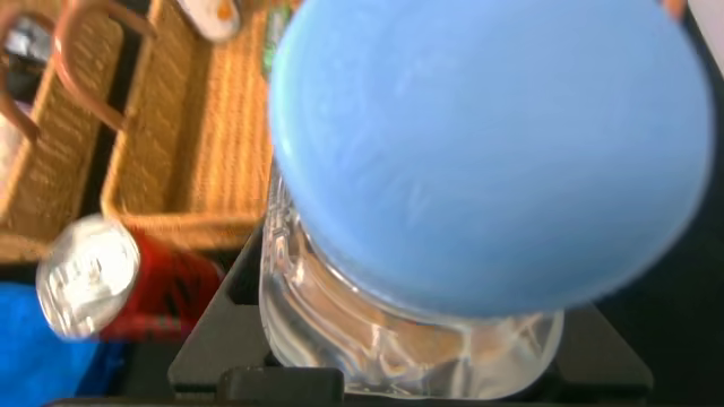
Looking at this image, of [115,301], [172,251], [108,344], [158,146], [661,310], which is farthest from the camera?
[158,146]

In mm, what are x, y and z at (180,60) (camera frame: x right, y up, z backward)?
(-194, 159, -396)

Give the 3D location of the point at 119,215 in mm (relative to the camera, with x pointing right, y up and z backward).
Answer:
(-189, -7, -288)

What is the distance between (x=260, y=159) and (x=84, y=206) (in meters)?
0.189

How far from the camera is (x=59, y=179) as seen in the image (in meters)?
0.354

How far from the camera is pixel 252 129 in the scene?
1.235 feet

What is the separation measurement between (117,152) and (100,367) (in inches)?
6.90

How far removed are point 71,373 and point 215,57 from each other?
1.103ft

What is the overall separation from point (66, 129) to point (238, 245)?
21.9 cm

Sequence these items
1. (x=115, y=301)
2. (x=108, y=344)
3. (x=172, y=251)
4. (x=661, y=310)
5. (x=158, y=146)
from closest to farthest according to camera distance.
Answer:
(x=115, y=301) < (x=172, y=251) < (x=661, y=310) < (x=108, y=344) < (x=158, y=146)

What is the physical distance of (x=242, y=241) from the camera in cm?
32.5

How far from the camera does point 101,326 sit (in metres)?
0.176

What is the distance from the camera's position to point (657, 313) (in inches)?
10.61

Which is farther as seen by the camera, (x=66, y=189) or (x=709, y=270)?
(x=66, y=189)

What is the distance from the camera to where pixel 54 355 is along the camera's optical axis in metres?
0.284

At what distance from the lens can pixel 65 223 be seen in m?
0.355

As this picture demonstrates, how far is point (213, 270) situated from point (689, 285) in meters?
0.352

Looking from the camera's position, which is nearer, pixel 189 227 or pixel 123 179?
pixel 189 227

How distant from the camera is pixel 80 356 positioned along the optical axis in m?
0.283

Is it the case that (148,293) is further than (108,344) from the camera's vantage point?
No

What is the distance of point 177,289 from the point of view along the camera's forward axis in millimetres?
215

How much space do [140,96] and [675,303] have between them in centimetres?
47.1

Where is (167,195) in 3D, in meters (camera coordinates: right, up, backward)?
(-0.186, 0.012, -0.357)
